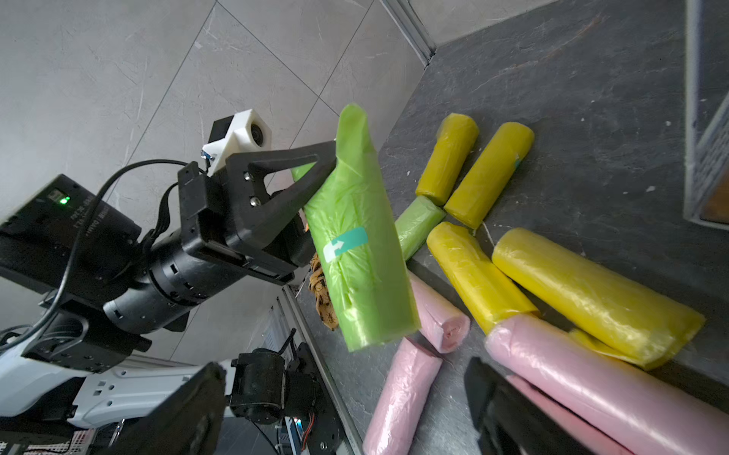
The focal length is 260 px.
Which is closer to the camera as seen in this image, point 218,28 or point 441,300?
point 441,300

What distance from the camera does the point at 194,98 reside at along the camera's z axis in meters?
0.516

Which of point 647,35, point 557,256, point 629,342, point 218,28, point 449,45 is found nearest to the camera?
point 629,342

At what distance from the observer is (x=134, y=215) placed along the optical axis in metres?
0.527

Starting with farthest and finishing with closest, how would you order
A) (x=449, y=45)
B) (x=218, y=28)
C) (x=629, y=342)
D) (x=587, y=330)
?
(x=449, y=45), (x=218, y=28), (x=587, y=330), (x=629, y=342)

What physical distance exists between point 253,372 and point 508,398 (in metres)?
0.392

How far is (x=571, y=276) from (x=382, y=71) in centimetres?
63.3

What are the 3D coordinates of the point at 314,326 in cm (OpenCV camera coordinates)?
(-7.9, 19.7, 54.7)

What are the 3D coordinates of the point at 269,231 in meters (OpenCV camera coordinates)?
(-0.050, 0.002, 0.154)

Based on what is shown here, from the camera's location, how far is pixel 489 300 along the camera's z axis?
263mm

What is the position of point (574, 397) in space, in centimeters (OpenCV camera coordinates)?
(16.7, 11.8, 19.0)

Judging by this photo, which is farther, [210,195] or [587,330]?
[587,330]

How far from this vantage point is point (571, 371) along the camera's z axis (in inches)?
7.70

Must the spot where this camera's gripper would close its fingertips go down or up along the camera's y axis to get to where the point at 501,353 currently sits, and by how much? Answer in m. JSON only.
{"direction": "down", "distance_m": 0.058}

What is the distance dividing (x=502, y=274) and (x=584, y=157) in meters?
0.161

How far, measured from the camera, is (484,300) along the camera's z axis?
0.266m

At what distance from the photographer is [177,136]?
522 millimetres

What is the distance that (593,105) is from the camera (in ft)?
1.014

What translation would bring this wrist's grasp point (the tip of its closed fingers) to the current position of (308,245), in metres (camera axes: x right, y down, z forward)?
(-0.032, -0.039, 0.089)

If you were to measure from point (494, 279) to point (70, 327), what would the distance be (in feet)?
1.163

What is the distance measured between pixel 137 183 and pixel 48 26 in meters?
0.249

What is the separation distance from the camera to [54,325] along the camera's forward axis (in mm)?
161

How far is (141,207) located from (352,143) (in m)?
0.572

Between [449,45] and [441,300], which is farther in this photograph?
[449,45]

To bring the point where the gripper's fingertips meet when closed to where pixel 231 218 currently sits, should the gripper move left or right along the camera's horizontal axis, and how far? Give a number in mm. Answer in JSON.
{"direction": "left", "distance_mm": 73}

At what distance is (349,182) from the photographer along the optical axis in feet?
0.493

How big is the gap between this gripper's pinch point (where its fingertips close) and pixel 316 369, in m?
0.424
